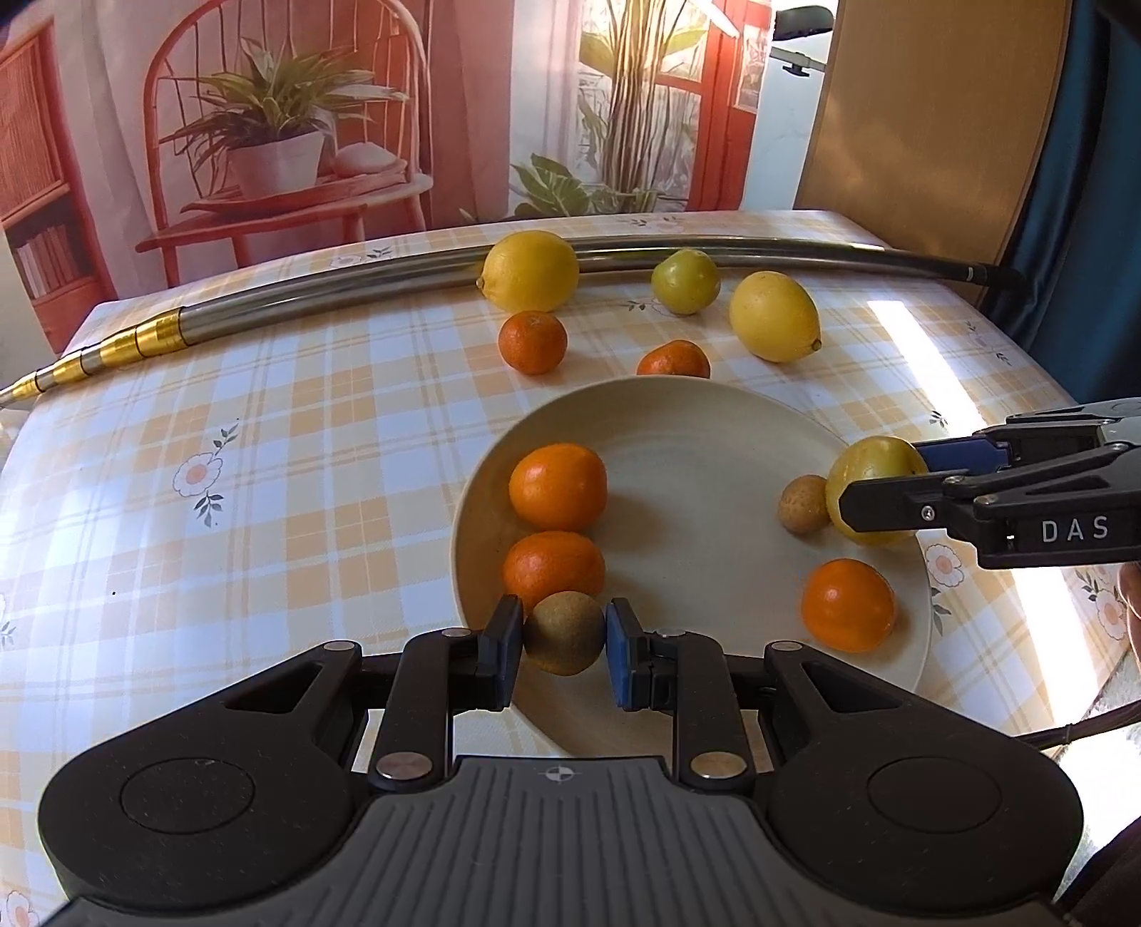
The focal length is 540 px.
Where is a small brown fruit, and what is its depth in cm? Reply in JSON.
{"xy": [563, 631], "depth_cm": 13.8}
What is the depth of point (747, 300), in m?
0.298
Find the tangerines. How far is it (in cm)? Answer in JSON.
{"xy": [558, 486], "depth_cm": 19.9}
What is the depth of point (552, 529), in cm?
20.2
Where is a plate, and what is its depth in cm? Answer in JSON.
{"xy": [699, 428], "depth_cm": 25.9}
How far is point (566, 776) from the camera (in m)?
0.058
